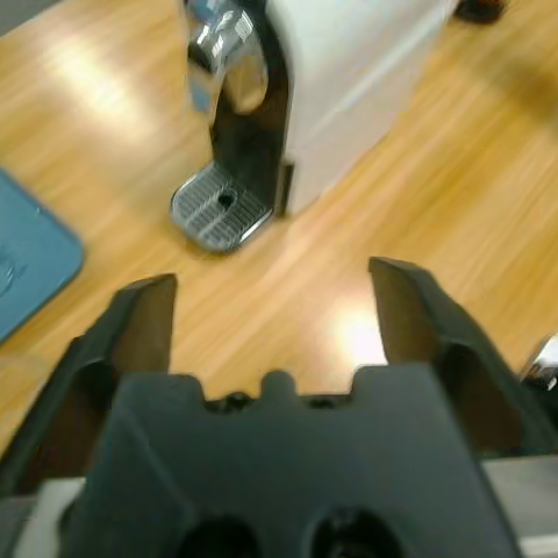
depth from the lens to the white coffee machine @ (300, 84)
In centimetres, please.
~19.5cm.
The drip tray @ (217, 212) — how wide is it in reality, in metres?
~0.083m.
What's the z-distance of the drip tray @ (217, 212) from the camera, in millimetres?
~335mm.
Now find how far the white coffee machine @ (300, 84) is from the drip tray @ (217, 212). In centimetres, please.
~15.9cm.
